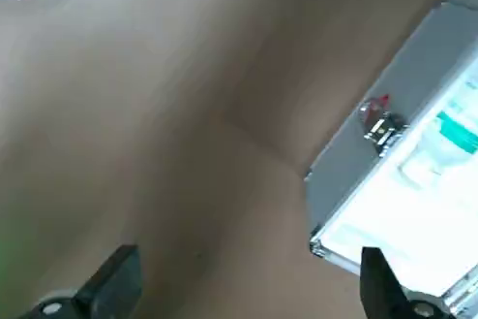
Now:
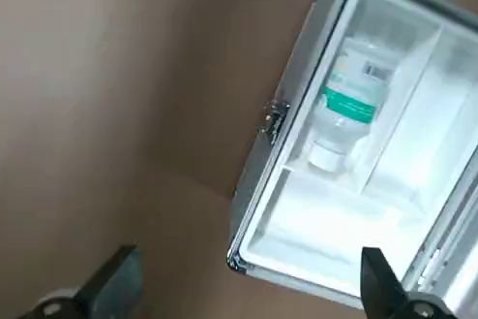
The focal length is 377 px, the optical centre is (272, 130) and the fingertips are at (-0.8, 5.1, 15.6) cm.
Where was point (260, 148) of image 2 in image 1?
[353, 145]
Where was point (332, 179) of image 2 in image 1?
[423, 194]
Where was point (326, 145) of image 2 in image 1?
[425, 163]
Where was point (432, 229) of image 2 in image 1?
out of view
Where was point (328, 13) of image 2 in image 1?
[470, 45]
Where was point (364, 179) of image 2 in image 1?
[451, 199]
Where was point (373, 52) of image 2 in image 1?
out of view
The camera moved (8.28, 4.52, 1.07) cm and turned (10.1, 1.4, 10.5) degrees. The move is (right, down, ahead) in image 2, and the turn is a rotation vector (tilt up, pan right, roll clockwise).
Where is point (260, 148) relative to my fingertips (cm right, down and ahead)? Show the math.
Same point in image 1: (353, 145)
Lens distortion: small
Without the rotation = (353, 145) rotated by (-10.1, -1.4, -10.5) degrees = (352, 198)
Parallax in x = 352 - 260 = 92 px
Pixels from centre = 352 - 272 = 80 px
Depth = (focal length × move right - pixels from centre × move ahead) / parallax = (377 × 8.28 - 80 × 1.07) / 92 = (3121.56 - 85.6) / 92 = 3035.96 / 92 = 33.0 cm
Right of the camera = (x - centre x) × depth / focal length = (260 - 272) × 33.0 / 377 = -1.1 cm
Down from the camera = (y - centre y) × depth / focal length = (148 - 130) × 33.0 / 377 = 1.6 cm
Offset = (right, down, depth) - fingertips = (-1.1, 1.6, 33.0) - (-0.8, 5.1, 15.6) = (-0.3, -3.5, 17.4) cm
Would closing now pinch that exact spot? no
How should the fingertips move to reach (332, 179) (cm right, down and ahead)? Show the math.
Same point in image 1: (423, 194)
Lens distortion: small
Without the rotation = (423, 194) rotated by (-10.1, -1.4, -10.5) degrees = (434, 234)
Parallax in x = 434 - 332 = 102 px
Pixels from centre = 434 - 272 = 162 px
Depth = (focal length × move right - pixels from centre × move ahead) / parallax = (377 × 8.28 - 162 × 1.07) / 102 = (3121.56 - 173.34) / 102 = 2948.22 / 102 = 28.9 cm
Right of the camera = (x - centre x) × depth / focal length = (332 - 272) × 28.9 / 377 = 4.6 cm
Down from the camera = (y - centre y) × depth / focal length = (179 - 130) × 28.9 / 377 = 3.8 cm
Offset = (right, down, depth) - fingertips = (4.6, 3.8, 28.9) - (-0.8, 5.1, 15.6) = (5.4, -1.3, 13.3) cm
Would closing now pinch that exact spot? no
